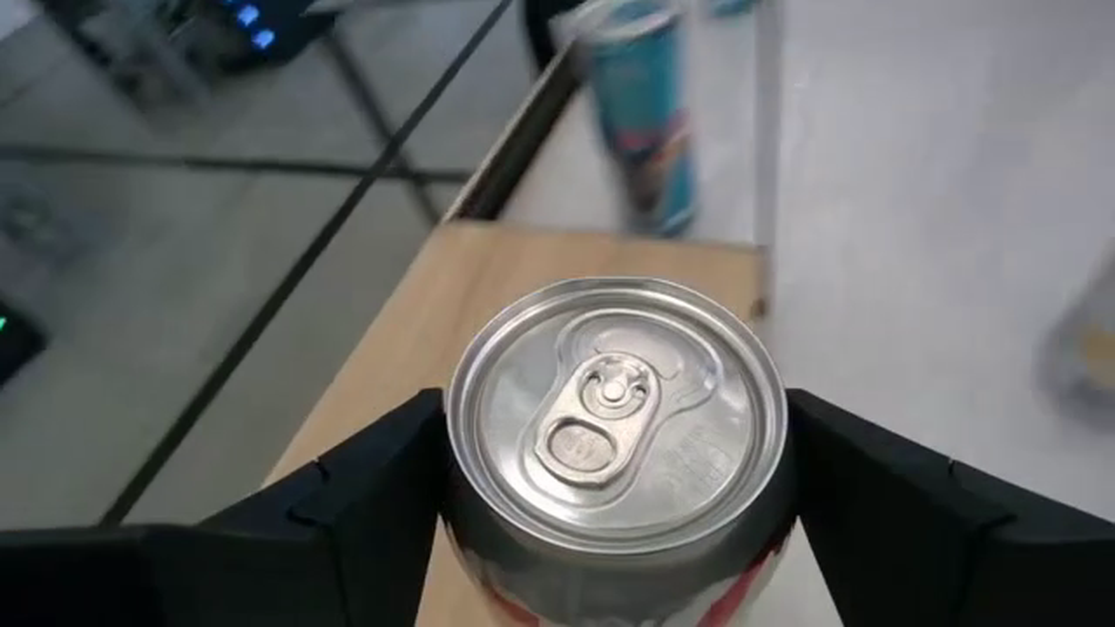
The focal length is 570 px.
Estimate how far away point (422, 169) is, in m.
2.048
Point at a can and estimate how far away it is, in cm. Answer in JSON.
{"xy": [621, 498], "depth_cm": 8.2}
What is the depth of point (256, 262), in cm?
202.8
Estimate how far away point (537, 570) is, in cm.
8.1
